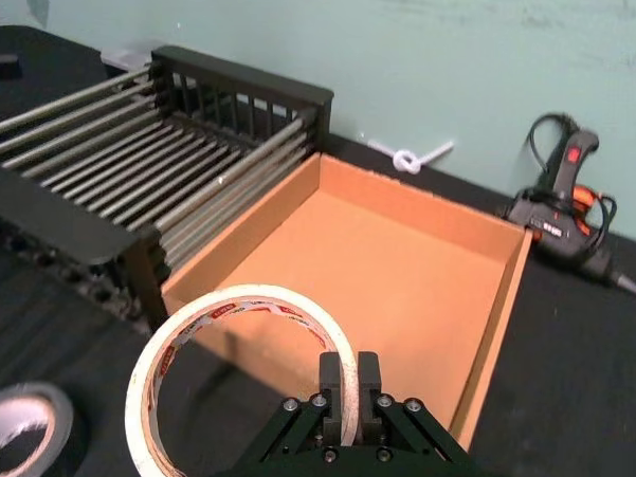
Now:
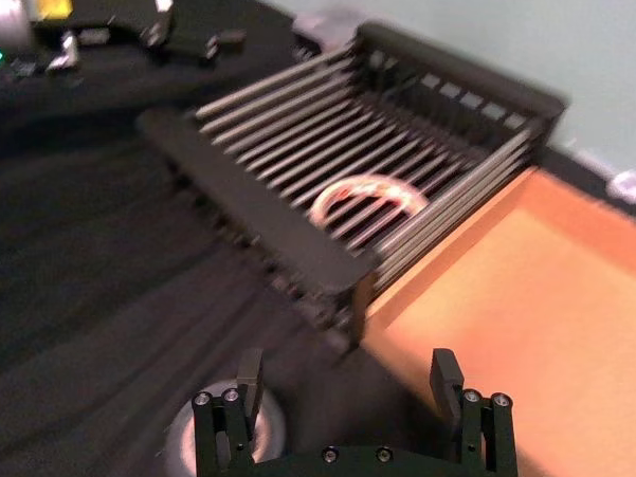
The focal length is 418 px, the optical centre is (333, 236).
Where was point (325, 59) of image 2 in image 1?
[120, 81]
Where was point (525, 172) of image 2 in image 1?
[311, 157]
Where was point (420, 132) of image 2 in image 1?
[228, 141]
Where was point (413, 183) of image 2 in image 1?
hidden
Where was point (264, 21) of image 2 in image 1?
[74, 62]
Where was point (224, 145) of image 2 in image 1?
[19, 169]
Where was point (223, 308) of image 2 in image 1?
[20, 325]
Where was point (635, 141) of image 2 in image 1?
[403, 124]
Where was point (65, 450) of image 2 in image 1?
out of view
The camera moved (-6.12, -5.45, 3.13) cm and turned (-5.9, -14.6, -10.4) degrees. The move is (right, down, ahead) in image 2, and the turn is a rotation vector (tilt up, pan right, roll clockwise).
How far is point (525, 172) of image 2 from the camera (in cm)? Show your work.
Same point in image 1: (311, 157)
Lens distortion: small
Corrected for the turn = (311, 157) rotated by (5.9, 14.6, 10.4) degrees = (439, 116)
Shift in x = 439 - 525 = -86 px
Pixels from centre = 439 - 333 = 106 px
Depth = (focal length × move right - pixels from centre × move ahead) / shift = (418 × (-6.12) - 106 × 3.13) / (-86) = (-2558.16 - 331.78) / (-86) = -2889.94 / (-86) = 33.6 cm
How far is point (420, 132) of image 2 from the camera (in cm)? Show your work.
Same point in image 1: (228, 141)
Lens distortion: small
Corrected for the turn = (228, 141) rotated by (5.9, 14.6, 10.4) degrees = (357, 90)
Shift in x = 357 - 420 = -63 px
Pixels from centre = 357 - 333 = 24 px
Depth = (focal length × move right - pixels from centre × move ahead) / shift = (418 × (-6.12) - 24 × 3.13) / (-63) = (-2558.16 - 75.12) / (-63) = -2633.28 / (-63) = 41.8 cm
